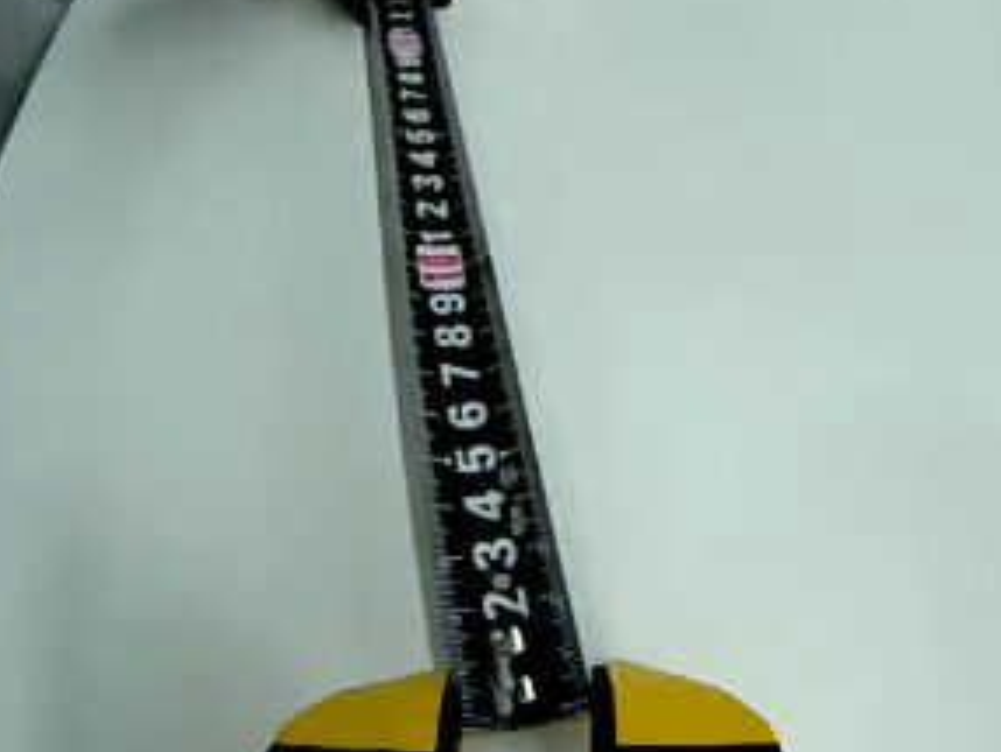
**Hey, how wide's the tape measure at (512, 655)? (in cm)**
My estimate is 2.5 cm.

